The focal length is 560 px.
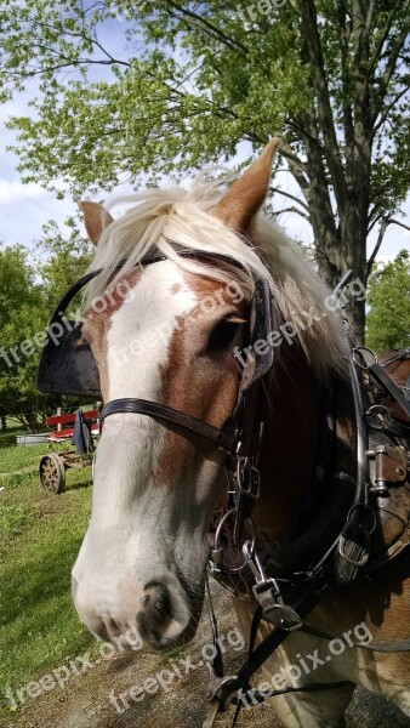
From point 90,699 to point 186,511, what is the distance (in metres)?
3.21

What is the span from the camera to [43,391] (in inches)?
84.7

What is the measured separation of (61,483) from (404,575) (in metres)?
9.41

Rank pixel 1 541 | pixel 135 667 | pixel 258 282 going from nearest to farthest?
1. pixel 258 282
2. pixel 135 667
3. pixel 1 541

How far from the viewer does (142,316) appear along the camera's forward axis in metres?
1.52

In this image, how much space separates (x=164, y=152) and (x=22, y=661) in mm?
7647

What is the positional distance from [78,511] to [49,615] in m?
3.90

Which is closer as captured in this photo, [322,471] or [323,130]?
[322,471]

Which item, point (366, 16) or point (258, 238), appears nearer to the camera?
point (258, 238)

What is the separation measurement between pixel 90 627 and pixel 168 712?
2755 millimetres

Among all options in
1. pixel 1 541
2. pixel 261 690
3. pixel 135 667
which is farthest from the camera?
pixel 1 541

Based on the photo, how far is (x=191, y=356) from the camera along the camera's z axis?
1454mm

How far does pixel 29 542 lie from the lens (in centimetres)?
785

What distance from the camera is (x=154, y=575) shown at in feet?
4.18

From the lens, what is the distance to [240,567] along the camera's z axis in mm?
1808

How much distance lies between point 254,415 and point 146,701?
3.02 m

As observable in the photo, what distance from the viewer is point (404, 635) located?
1871 millimetres

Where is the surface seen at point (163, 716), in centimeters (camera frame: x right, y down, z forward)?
(-27, 223, 353)

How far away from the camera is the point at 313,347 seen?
76.3 inches

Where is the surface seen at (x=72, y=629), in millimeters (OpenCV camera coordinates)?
(-1176, 2346, 4934)

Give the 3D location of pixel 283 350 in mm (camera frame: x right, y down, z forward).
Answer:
(258, -46, 1838)

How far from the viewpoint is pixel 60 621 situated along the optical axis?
16.8 ft
